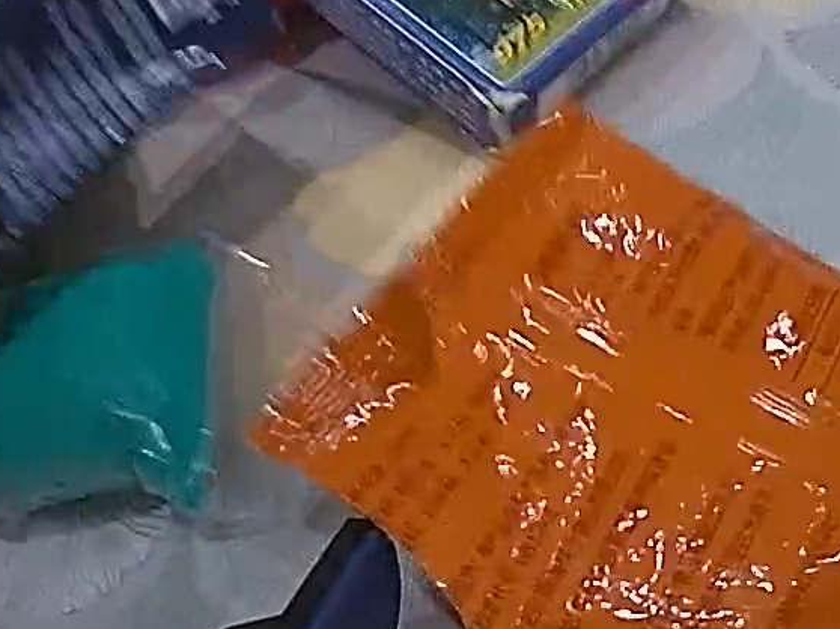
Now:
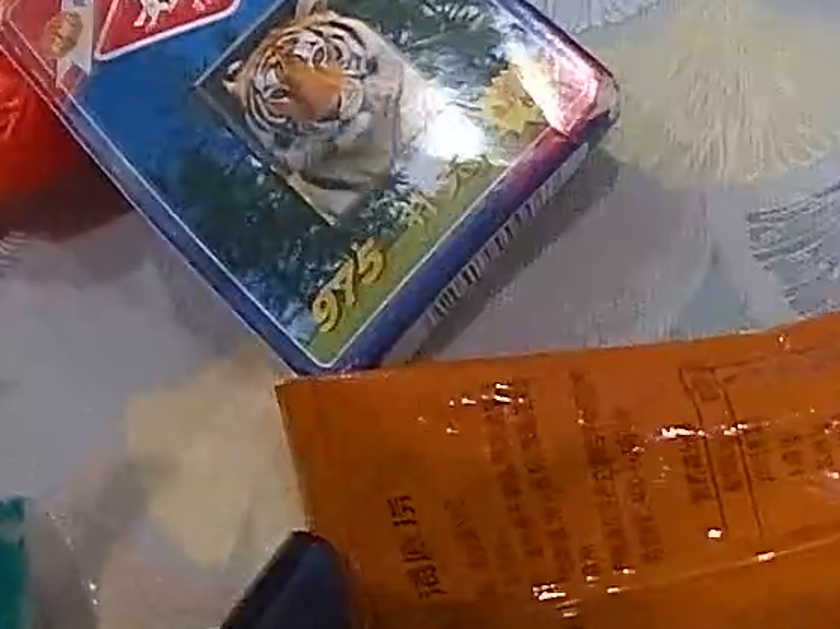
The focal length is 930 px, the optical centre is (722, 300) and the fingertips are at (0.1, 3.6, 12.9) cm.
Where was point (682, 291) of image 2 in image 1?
[744, 75]
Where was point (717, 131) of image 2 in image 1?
out of view
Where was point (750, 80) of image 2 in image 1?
out of view
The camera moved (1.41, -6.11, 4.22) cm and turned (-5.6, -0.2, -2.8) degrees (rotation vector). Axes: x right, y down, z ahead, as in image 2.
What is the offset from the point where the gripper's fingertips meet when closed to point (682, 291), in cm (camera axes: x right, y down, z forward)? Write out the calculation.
Match in image 1: (744, 75)
Lens distortion: small
Without the rotation = (744, 75) rotated by (5.6, 0.2, 2.8) degrees = (761, -22)
Parallax in y = -22 - 291 = -313 px
Pixels from centre = -22 - 300 = -322 px
Depth = (focal length · move down - pixels from centre · move ahead) / parallax = (930 · (-6.11) - (-322) · 4.22) / (-313) = (-5682.3 - (-1358.84)) / (-313) = -4323.46 / (-313) = 13.8 cm
Right of the camera = (x - centre x) · depth / focal length = (682 - 722) · 13.8 / 930 = -0.6 cm
Down from the camera = (y - centre y) · depth / focal length = (291 - 300) · 13.8 / 930 = -0.1 cm
Offset = (right, down, depth) - fingertips = (-0.6, -0.1, 13.8) - (0.1, 3.6, 12.9) = (-0.7, -3.7, 0.9) cm
Between the fingers? no
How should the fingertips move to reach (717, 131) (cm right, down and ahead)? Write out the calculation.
Match in image 1: out of view, so can't triangulate
Estimated depth ≈ 14.9 cm
Right of the camera = (x - centre x) · depth / focal length = (717 - 722) · 14.9 / 930 = -0.1 cm
Down from the camera = (y - centre y) · depth / focal length = (131 - 300) · 14.9 / 930 = -2.7 cm
Offset = (right, down, depth) - fingertips = (-0.1, -2.7, 14.9) - (0.1, 3.6, 12.9) = (-0.2, -6.3, 2.0) cm
Between the fingers? no
